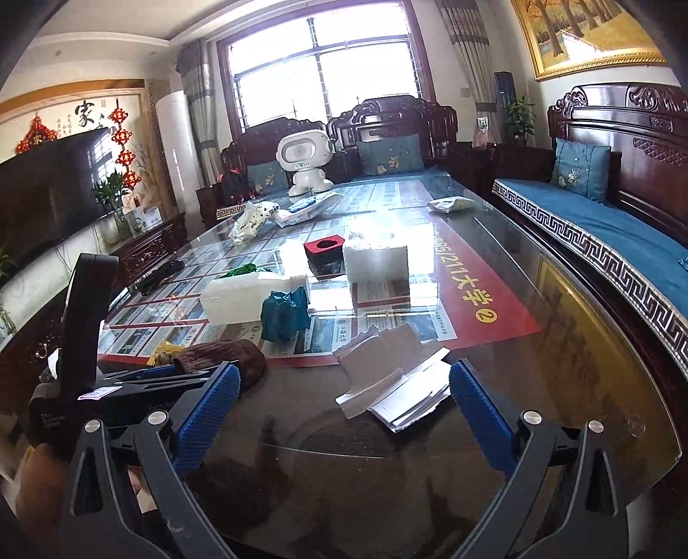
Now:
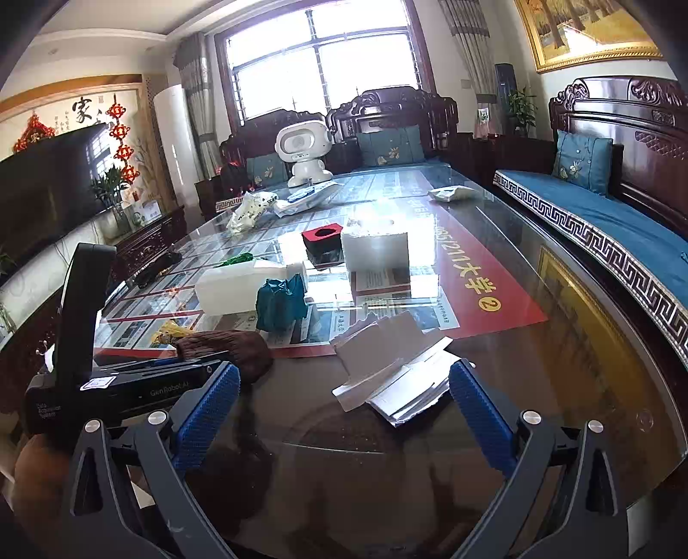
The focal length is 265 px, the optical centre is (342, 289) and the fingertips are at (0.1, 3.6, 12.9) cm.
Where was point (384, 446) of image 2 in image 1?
[384, 451]
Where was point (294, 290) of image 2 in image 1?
[298, 302]
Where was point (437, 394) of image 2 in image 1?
[435, 402]
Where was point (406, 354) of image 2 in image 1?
[405, 364]
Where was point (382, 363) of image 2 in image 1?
[383, 373]
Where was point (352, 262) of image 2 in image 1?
[353, 274]
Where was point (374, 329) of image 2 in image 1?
[375, 340]
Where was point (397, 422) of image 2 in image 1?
[397, 428]
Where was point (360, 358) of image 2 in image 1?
[362, 368]
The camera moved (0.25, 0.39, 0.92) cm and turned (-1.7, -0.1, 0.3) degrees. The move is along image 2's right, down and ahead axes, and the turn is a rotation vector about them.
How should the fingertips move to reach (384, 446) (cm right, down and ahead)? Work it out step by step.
In image 1: (384, 451)
Lens distortion: too large to triangulate
Depth by eye ≈ 14.8 cm
Right of the camera ≈ 2.7 cm
Down from the camera ≈ 10.2 cm
Offset = (right, down, depth) - fingertips = (2.7, 10.2, 14.8) - (0.1, 3.6, 12.9) = (2.6, 6.6, 1.9) cm
Between the fingers? no
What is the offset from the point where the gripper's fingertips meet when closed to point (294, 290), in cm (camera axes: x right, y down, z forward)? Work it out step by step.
In image 1: (298, 302)
Lens distortion: small
Corrected for the turn = (298, 302) rotated by (1.7, 0.1, -0.3) degrees = (299, 294)
Disparity in x = 299 - 294 = 5 px, too small to triangulate
Depth by eye ≈ 25.6 cm
Right of the camera = (x - centre x) × depth / focal length = (294 - 342) × 25.6 / 265 = -4.6 cm
Down from the camera = (y - centre y) × depth / focal length = (290 - 289) × 25.6 / 265 = 0.1 cm
Offset = (right, down, depth) - fingertips = (-4.6, 0.1, 25.6) - (0.1, 3.6, 12.9) = (-4.7, -3.5, 12.7) cm
Between the fingers? no
